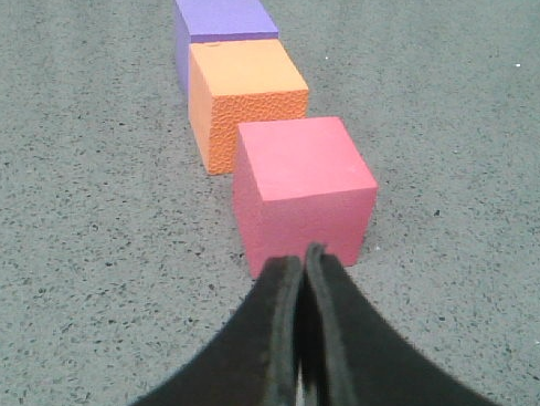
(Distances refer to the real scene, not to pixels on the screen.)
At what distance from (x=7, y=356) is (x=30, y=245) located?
0.063 meters

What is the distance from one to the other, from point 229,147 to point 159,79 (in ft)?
0.391

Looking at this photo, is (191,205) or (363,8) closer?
(191,205)

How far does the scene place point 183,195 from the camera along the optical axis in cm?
32.6

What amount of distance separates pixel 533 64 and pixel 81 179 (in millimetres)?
413

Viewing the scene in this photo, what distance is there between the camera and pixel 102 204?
1.034 feet

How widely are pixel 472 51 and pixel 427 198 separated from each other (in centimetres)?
22.9

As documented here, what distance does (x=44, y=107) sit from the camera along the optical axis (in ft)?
1.225

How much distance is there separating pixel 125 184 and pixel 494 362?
223 mm

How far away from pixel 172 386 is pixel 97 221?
0.815 ft

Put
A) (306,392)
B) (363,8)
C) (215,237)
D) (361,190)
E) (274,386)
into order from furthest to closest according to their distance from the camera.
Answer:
1. (363,8)
2. (215,237)
3. (361,190)
4. (306,392)
5. (274,386)

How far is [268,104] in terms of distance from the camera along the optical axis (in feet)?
1.029

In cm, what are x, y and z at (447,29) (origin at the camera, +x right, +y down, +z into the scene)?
(18.0, -17.5, 53.1)

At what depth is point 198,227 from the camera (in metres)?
0.309

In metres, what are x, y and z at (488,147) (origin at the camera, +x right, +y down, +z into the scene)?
(0.162, -0.041, 0.392)

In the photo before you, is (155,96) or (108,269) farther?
(155,96)

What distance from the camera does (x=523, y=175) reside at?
37.2cm

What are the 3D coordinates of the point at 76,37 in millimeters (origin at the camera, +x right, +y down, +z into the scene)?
(-156, -135, 443)

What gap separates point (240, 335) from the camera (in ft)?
0.279

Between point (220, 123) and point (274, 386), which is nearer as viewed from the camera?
point (274, 386)

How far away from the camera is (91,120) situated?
0.369m

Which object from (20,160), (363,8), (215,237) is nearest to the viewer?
(215,237)

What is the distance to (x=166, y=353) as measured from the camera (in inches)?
10.01
